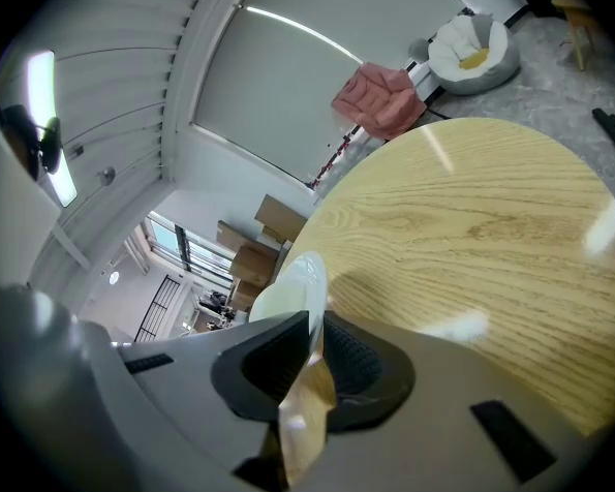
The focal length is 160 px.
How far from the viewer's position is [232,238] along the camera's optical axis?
2.830 metres

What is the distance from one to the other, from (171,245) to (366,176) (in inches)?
262.15

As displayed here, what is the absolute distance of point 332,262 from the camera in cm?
23.9

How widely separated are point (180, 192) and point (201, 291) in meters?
5.637

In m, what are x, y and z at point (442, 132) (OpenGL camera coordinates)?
(0.170, 0.142, -0.129)

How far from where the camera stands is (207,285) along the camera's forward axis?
6.104m

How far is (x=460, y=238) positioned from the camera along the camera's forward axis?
8.5 cm

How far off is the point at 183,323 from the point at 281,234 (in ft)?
27.080

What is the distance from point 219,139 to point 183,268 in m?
6.177

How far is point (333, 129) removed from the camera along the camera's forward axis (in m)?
1.617

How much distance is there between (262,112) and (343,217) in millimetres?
2165

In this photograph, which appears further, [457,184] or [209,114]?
[209,114]

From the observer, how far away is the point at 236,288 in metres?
2.823

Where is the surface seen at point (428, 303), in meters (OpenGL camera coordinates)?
(0.084, -0.042, -0.089)

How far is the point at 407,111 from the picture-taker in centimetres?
83.4

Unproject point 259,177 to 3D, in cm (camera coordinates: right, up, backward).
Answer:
(-70.1, 99.4, -211.8)

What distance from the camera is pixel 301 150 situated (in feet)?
6.185

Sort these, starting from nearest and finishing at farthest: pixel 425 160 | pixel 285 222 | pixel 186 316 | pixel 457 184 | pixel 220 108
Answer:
pixel 457 184, pixel 425 160, pixel 220 108, pixel 285 222, pixel 186 316

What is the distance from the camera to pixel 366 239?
18.9 cm

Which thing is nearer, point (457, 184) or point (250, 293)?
point (457, 184)

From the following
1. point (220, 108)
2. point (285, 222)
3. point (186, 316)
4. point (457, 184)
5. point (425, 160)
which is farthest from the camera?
point (186, 316)

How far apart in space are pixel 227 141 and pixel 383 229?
259.8 cm

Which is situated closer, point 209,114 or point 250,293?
point 209,114
